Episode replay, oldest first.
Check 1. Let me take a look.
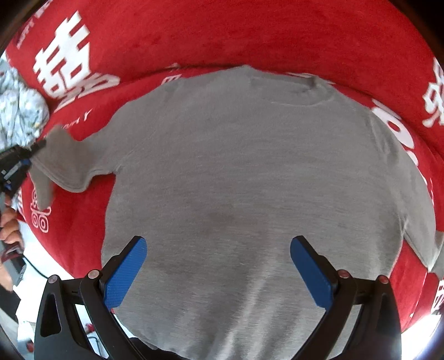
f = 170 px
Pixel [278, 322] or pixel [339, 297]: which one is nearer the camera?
Pixel [339, 297].
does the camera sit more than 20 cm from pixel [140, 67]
Yes.
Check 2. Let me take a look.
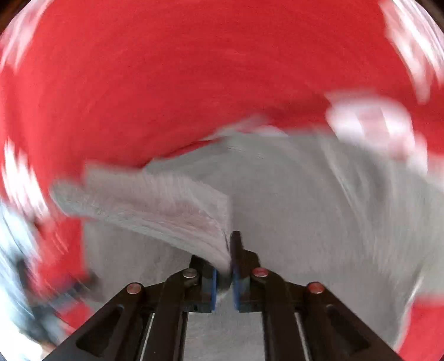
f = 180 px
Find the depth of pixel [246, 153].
19 cm.
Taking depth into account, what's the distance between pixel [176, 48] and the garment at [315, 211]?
18 cm.
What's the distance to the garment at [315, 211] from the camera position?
13 cm.
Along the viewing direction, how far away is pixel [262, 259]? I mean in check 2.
14 cm.
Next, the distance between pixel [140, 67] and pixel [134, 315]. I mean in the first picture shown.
51 cm.
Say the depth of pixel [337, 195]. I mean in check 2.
13 cm.
